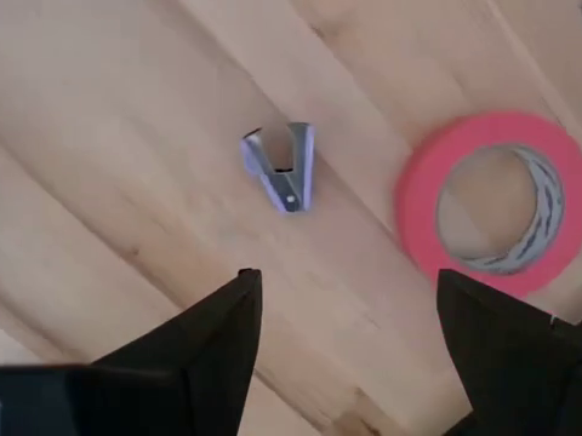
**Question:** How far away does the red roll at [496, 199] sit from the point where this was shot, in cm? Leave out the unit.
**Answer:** 25.3

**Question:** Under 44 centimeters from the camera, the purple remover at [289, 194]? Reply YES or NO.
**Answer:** YES

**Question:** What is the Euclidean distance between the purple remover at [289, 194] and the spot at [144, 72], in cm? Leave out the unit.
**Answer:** 11.2

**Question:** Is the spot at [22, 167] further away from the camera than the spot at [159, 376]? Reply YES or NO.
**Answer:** YES

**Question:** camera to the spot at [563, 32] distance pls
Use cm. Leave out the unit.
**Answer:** 23.3

